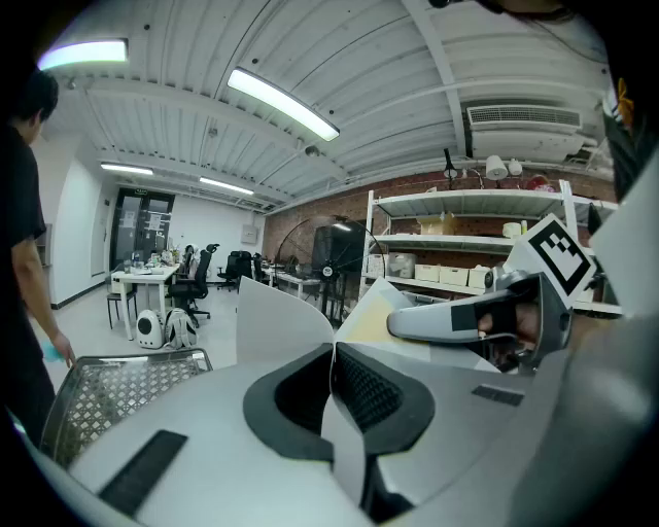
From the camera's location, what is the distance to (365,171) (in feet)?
9.017

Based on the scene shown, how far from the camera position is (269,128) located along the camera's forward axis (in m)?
1.648

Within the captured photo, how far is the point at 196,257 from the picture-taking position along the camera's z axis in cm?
271.7

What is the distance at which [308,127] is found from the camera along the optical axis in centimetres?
133.2

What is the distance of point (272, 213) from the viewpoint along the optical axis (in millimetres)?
4825

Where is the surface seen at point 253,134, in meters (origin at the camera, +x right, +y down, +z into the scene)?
(-1.209, -2.010, 1.816)

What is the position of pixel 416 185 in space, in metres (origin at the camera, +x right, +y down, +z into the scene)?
(1.236, -1.192, 2.018)

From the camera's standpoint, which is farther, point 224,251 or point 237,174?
point 224,251

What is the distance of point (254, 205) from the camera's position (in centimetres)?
467.6

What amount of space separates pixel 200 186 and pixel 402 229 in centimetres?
485.1

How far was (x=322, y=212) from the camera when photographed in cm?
336.6

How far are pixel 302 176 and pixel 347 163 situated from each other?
1.133 m

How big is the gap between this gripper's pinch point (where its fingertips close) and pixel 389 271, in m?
1.589

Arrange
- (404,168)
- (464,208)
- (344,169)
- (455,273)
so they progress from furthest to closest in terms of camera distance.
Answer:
1. (344,169)
2. (404,168)
3. (464,208)
4. (455,273)

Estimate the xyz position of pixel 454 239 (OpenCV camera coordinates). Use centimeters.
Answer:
(105.7, -23.2, 115.6)

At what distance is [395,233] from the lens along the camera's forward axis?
220.1cm

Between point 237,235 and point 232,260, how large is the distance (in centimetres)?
87.7

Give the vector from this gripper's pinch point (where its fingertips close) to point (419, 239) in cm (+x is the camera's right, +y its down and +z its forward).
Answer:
(82.9, -31.1, 128.5)

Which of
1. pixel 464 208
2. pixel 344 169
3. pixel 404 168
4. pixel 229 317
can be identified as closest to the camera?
pixel 464 208

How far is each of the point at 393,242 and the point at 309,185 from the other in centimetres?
283.0

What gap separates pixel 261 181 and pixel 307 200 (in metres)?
1.188

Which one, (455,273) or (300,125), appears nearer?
(455,273)

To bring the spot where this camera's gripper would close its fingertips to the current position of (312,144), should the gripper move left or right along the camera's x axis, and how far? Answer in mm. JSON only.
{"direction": "left", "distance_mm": 297}

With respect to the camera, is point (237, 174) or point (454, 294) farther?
point (237, 174)

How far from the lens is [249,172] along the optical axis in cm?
298.6

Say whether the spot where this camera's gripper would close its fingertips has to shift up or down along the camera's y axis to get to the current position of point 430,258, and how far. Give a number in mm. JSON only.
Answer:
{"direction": "up", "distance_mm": 144}

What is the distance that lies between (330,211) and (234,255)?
3.337 m
